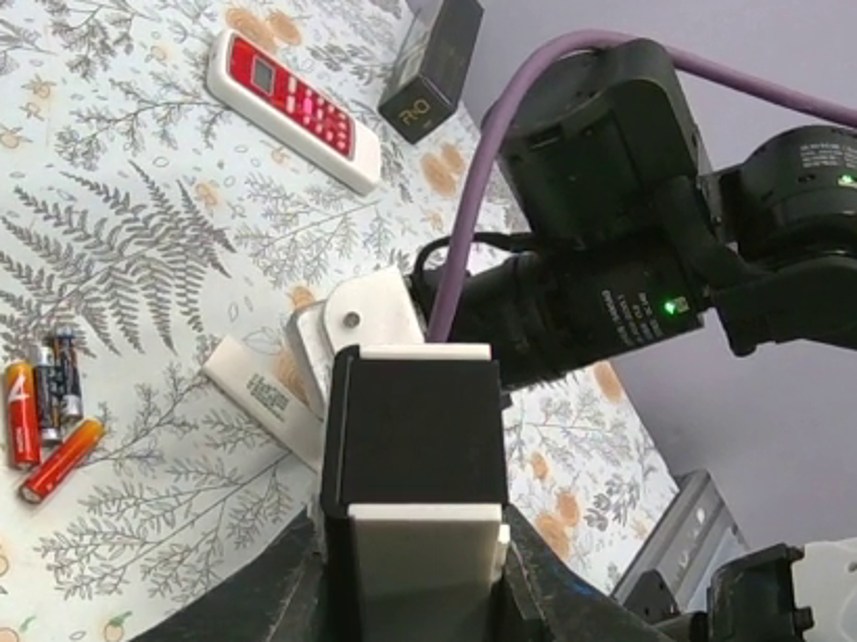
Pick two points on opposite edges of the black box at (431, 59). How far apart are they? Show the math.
Physical size: about 5.6 cm
Opposite edges: (403, 48), (465, 73)
Apparent size = sqrt((465 - 403)^2 + (73 - 48)^2) = 67 px
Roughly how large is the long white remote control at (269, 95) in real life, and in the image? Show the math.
Physical size: about 13.1 cm
Opposite edges: (211, 55), (379, 169)
Apparent size = sqrt((379 - 211)^2 + (169 - 55)^2) = 203 px
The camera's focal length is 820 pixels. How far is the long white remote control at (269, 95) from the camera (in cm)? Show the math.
Depth = focal length * physical size / apparent size = 820 * 13.1 / 203 = 52.9 cm
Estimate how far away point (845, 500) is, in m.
0.760
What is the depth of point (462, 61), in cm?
66.7
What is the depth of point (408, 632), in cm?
11.9
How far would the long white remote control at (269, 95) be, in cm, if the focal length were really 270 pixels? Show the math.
Depth = focal length * physical size / apparent size = 270 * 13.1 / 203 = 17.4 cm
